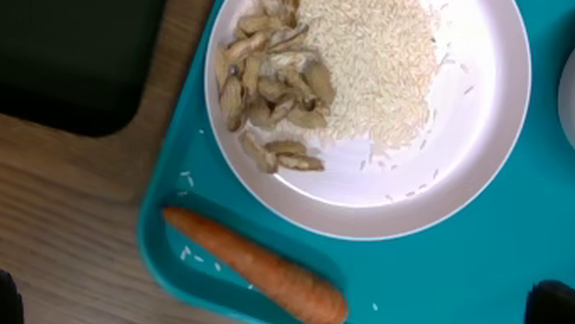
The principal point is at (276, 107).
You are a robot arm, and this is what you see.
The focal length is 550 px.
Q1. Suppose the fingertips of the gripper sit at the origin. Along the camera axes, x forward, y right, z down, where is the carrot, in millimeters?
A1. [225, 18, 75]

